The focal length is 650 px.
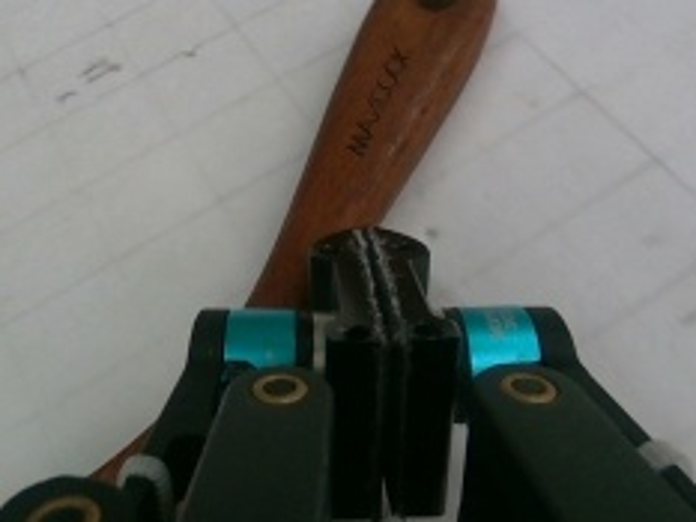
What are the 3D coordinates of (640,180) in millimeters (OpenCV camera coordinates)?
(52, -14, 121)

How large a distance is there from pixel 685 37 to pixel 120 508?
0.136 m

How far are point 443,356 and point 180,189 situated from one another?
73 mm

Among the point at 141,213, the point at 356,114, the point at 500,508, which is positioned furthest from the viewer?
the point at 141,213

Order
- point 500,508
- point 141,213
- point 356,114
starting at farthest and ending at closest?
point 141,213 > point 356,114 > point 500,508

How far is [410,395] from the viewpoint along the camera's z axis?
0.073 m

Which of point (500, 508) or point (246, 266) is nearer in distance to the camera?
point (500, 508)

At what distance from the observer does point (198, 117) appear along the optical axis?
133 mm

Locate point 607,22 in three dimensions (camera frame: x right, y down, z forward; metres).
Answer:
(0.053, -0.049, 0.138)

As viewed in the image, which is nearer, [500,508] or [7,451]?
[500,508]

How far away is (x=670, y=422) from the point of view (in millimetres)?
102

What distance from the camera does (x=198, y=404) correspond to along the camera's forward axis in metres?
0.070

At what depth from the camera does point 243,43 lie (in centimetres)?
14.2

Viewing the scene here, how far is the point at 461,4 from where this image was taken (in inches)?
4.38

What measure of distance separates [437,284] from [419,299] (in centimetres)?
3.6

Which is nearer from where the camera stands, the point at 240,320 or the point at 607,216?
the point at 240,320

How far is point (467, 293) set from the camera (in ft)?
0.370

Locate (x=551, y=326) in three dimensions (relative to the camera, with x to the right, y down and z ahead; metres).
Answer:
(0.023, 0.008, 0.077)

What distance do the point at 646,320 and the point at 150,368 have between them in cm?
8.3

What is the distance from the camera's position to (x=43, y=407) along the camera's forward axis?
0.355ft

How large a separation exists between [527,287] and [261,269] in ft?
0.151

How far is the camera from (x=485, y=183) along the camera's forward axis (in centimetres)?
12.2

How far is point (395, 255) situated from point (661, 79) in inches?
3.06
